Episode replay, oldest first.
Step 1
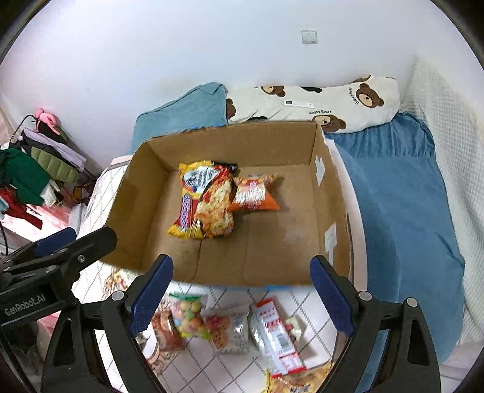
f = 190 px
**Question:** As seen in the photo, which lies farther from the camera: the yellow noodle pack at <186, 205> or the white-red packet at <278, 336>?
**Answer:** Looks like the yellow noodle pack.

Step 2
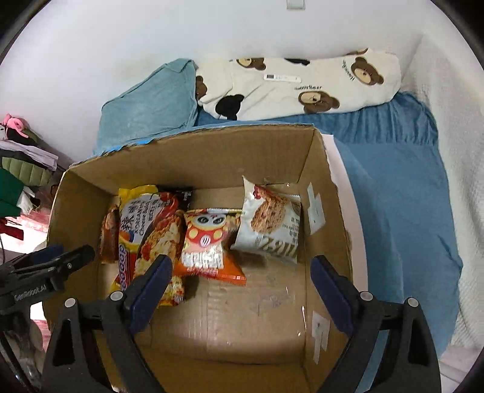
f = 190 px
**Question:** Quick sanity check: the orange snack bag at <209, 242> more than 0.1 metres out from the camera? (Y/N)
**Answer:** Y

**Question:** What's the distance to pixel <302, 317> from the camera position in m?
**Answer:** Its depth is about 0.188 metres.

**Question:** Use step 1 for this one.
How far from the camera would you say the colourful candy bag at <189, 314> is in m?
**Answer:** Roughly 0.280 metres.

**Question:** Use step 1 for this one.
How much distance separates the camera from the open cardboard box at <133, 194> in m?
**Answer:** Somewhere near 0.310 metres.

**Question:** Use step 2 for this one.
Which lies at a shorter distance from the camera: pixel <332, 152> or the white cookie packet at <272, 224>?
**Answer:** The white cookie packet at <272, 224> is nearer the lens.

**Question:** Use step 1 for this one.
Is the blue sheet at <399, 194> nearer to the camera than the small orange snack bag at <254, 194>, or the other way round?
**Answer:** The small orange snack bag is closer.

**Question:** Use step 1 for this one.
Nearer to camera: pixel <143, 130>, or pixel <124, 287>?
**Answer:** Pixel <124, 287> is nearer the lens.

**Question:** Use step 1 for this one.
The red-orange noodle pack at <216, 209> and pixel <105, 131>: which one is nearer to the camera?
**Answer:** The red-orange noodle pack at <216, 209>, it seems.

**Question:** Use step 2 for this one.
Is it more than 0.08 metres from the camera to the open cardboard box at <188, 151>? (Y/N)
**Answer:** Y

